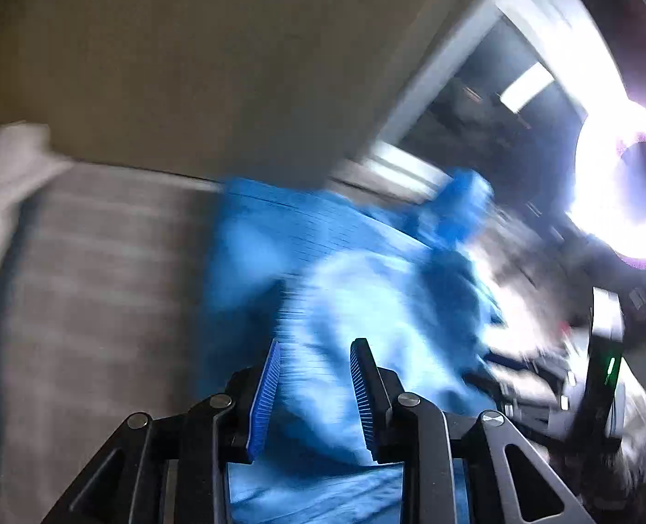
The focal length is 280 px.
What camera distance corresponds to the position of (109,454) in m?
0.043

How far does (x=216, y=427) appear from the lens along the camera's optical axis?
62 millimetres

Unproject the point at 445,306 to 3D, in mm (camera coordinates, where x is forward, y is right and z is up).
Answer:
(251, 117, -42)

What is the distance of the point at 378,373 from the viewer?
0.303ft

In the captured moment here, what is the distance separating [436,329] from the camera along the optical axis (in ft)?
0.787

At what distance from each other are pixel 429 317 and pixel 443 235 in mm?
115

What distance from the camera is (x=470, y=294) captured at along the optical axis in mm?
247

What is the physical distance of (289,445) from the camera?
146 millimetres

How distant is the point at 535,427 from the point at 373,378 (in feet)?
0.713

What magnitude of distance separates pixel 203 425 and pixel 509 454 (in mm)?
82

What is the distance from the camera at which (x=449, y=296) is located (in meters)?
0.254

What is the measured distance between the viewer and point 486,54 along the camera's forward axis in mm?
292

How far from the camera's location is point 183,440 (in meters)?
0.054

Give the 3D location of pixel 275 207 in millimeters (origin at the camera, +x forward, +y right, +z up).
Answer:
(228, -39, 45)

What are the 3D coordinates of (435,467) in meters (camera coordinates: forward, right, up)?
(0.047, 0.025, -0.045)
